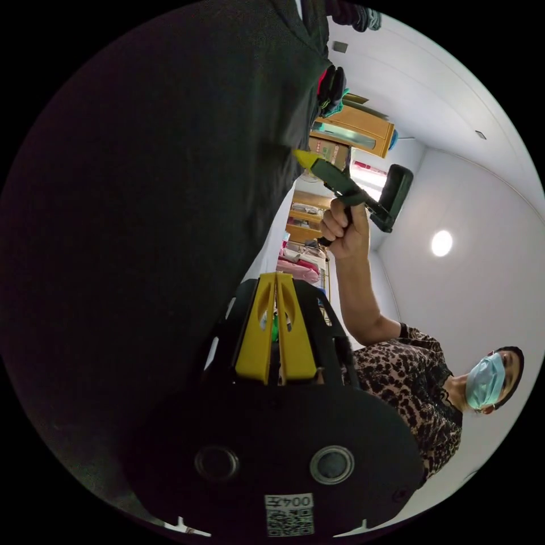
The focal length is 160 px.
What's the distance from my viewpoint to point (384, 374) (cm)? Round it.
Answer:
Estimated at 24 centimetres.
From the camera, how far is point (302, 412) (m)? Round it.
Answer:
0.04 metres or so.
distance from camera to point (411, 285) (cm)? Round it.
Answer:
257 centimetres or so.
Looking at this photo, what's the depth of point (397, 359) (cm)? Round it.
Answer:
Estimated at 25 centimetres.
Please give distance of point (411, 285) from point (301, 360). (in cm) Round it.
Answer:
Close to 374 centimetres.
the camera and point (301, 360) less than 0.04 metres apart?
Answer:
nope
